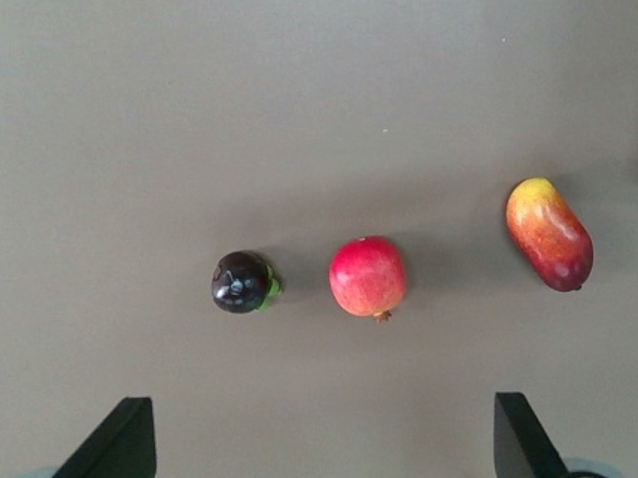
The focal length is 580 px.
Prompt: camera to the red-yellow mango-like fruit at pixel (546,228) distance pls
A rough figure will do. Write numbers in words.
Response: Fifty-five centimetres.

Prompt: Judging by the image, how wide do you think the red-yellow mango-like fruit at pixel (546,228) is? A rough figure will do. Write numbers in words.
Response: Six centimetres.

Prompt: Measure the red-yellow mango-like fruit at pixel (546,228) for me, longest side. A rough figure will do. Write numbers in words.
Response: Eleven centimetres.

